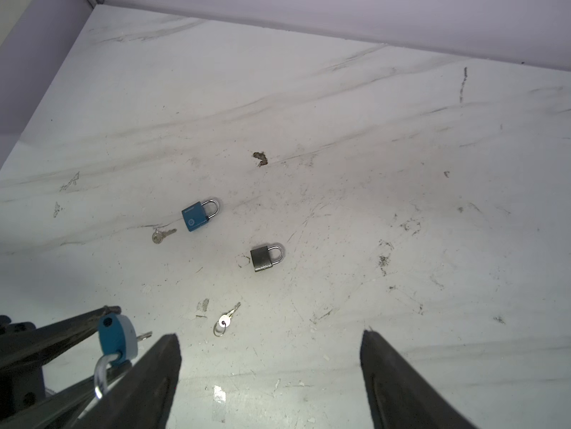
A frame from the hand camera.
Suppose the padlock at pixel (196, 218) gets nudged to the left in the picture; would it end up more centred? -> no
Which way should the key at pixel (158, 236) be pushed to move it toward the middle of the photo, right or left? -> right
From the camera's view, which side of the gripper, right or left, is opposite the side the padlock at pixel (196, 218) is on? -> right
